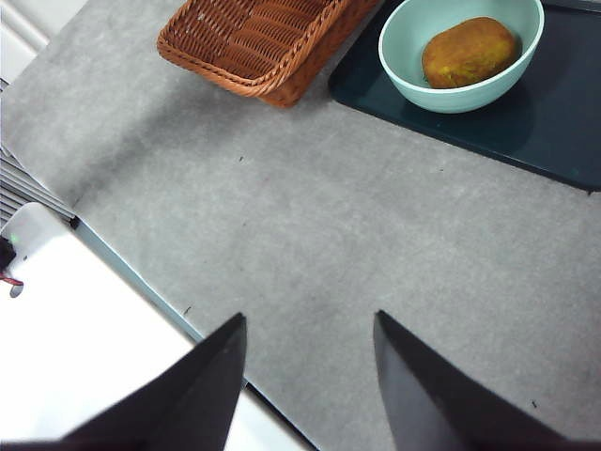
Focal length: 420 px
- The dark tray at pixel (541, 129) left of the gripper?
- No
- Tell me the end-effector-frame translation to the bowl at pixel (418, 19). Measure in cm. No need to be exact.
- 9 centimeters right / 10 centimeters up / 30 centimeters forward
- In the camera's picture, would you move the gripper up or down to point at the dark tray?
- Up
- Estimate the distance from the camera to the dark tray. Measure in cm. No need to be exact.
- ~32 centimeters
